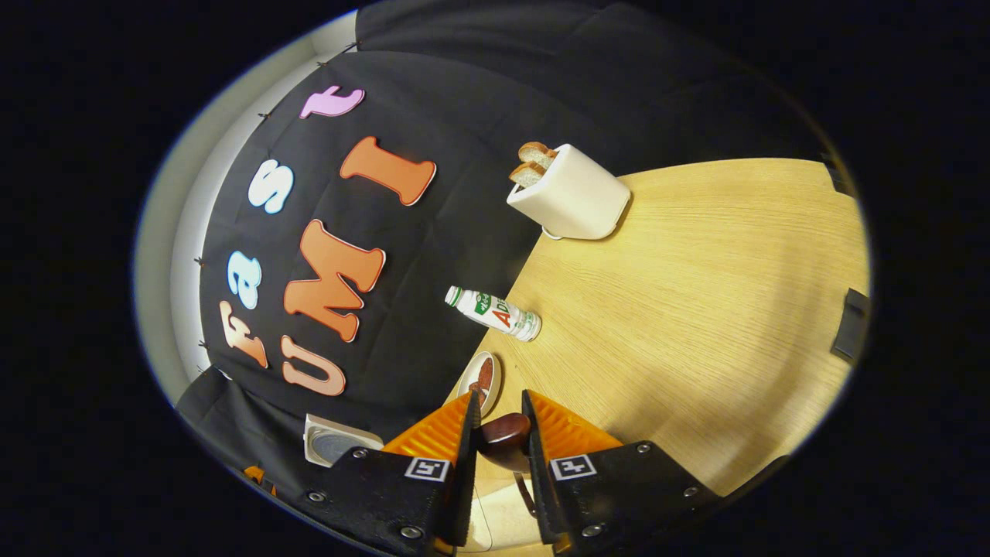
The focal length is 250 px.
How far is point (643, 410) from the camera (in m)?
0.175
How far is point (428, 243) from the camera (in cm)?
69.4
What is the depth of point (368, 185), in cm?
61.5
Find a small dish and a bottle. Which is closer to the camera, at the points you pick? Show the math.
Small dish: at (472, 370), depth ~ 58.3 cm
Bottle: at (486, 308), depth ~ 39.5 cm
Comparison: 39.5 < 58.3
Closer to the camera: bottle
